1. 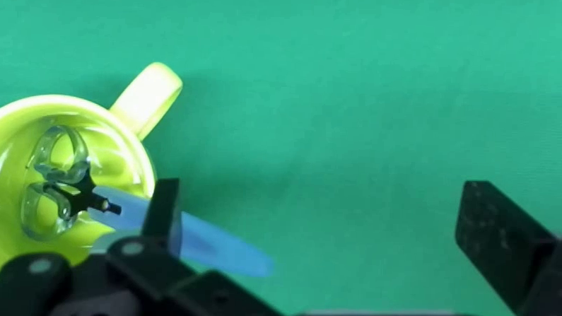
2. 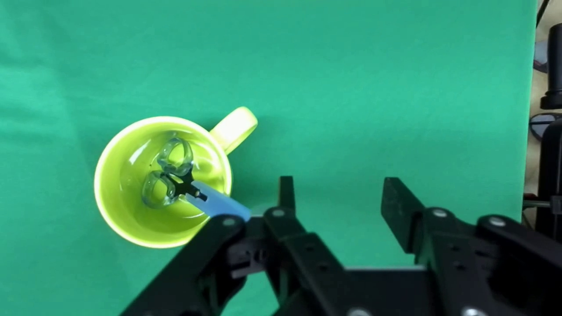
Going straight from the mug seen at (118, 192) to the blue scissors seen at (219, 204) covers 7.5 centimetres.
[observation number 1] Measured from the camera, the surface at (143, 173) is 21.9 centimetres away.
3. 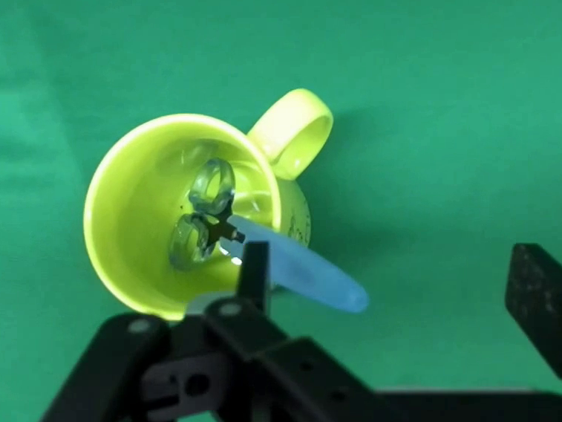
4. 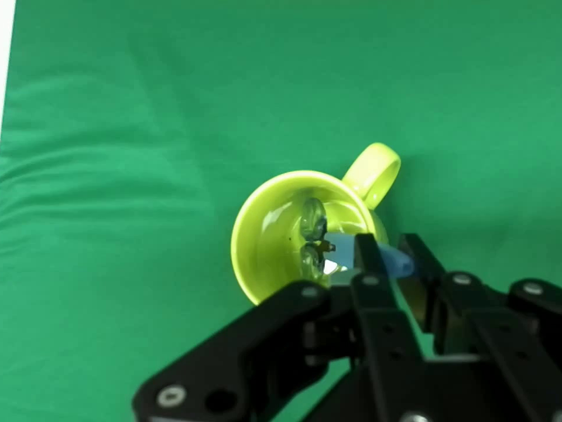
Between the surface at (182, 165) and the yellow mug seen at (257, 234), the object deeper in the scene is the surface at (182, 165).
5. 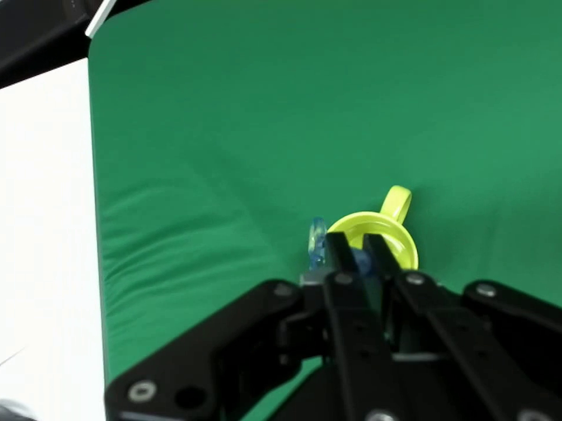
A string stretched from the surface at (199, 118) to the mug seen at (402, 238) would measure 32.5 centimetres.
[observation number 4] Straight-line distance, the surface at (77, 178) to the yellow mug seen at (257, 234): 23.9 centimetres.
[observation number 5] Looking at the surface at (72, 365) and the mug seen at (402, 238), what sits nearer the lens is the mug seen at (402, 238).
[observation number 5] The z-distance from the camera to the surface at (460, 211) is 44.7 centimetres.
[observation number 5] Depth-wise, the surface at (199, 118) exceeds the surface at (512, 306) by 45.7 centimetres.
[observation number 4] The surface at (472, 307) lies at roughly 10.6 centimetres from the camera.
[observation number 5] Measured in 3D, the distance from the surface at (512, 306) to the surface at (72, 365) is 60.0 centimetres.
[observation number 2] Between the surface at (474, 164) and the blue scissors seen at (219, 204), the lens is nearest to the blue scissors seen at (219, 204).
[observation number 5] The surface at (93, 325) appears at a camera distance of 57.1 centimetres.
